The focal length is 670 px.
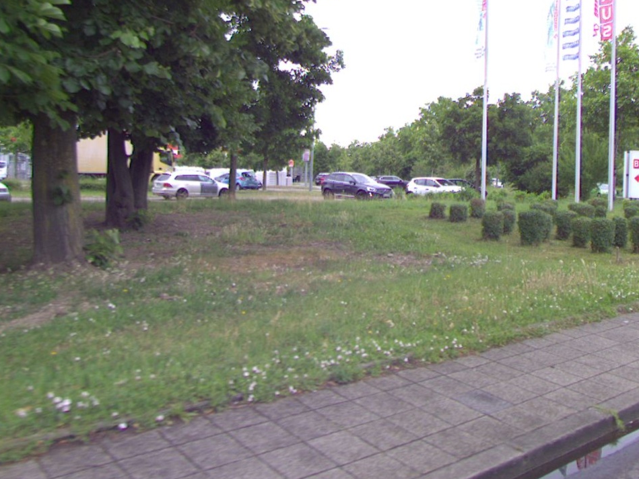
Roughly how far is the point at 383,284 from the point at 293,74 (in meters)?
19.2

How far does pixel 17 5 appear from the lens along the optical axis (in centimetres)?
594

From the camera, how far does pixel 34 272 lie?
328 inches

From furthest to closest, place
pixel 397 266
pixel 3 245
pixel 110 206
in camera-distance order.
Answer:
pixel 110 206 → pixel 3 245 → pixel 397 266

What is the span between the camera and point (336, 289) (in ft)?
25.9

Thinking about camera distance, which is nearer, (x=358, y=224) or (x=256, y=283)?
(x=256, y=283)

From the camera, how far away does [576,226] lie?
14656 millimetres

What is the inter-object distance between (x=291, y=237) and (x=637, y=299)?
8382 millimetres

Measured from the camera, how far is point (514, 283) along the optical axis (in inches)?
311

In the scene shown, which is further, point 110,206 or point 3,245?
point 110,206

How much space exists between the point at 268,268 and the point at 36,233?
3.17m

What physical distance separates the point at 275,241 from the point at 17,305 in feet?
22.7

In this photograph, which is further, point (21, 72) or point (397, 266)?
point (397, 266)

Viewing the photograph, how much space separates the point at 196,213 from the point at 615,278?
46.7 ft

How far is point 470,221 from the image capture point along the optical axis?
18483 mm

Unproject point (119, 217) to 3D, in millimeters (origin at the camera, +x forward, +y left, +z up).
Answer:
(15837, 4672, 504)

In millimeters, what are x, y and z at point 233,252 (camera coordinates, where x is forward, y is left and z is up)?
(11776, 1482, -209)

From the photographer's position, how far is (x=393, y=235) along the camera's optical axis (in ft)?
48.2

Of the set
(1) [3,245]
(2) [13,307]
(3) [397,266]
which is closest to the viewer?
(2) [13,307]

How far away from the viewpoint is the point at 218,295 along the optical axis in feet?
25.8

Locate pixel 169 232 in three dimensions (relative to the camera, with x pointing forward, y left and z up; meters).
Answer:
(15.41, 3.41, 0.17)

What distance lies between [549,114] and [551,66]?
116ft

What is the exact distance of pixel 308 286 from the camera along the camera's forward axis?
333 inches
